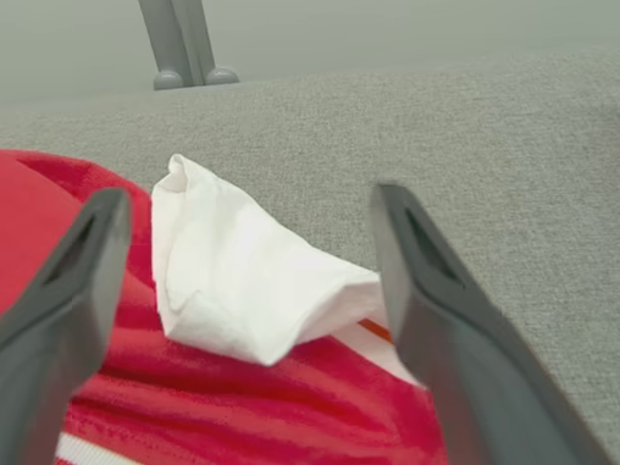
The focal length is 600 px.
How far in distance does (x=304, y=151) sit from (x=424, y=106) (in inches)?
3.11

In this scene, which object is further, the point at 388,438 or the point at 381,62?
the point at 381,62

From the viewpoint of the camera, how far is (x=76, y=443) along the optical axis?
0.168m

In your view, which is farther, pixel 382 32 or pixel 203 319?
pixel 382 32

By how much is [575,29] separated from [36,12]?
2.022 feet

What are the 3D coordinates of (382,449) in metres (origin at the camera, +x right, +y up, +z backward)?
(0.019, -0.058, -0.175)

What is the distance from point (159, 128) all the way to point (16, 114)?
0.131 metres

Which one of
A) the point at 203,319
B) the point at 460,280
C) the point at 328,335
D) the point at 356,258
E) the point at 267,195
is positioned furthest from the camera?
the point at 267,195

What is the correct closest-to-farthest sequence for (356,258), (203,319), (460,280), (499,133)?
(460,280), (203,319), (356,258), (499,133)

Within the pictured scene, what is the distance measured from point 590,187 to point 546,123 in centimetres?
5.7

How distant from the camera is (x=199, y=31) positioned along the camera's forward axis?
2.222ft

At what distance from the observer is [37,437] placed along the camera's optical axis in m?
0.069

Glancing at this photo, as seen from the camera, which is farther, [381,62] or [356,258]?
[381,62]

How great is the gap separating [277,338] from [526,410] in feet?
0.357

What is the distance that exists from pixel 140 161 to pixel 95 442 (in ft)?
0.614

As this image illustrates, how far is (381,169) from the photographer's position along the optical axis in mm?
302

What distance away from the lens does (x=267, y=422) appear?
0.175 m

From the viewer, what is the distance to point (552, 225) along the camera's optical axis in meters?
0.262

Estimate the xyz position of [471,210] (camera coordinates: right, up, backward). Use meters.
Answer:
(0.069, 0.010, -0.273)

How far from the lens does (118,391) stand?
17.5 centimetres

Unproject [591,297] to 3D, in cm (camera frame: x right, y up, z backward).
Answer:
(9.9, -2.2, -23.4)

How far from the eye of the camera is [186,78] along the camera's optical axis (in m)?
0.728

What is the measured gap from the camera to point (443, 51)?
2.251ft
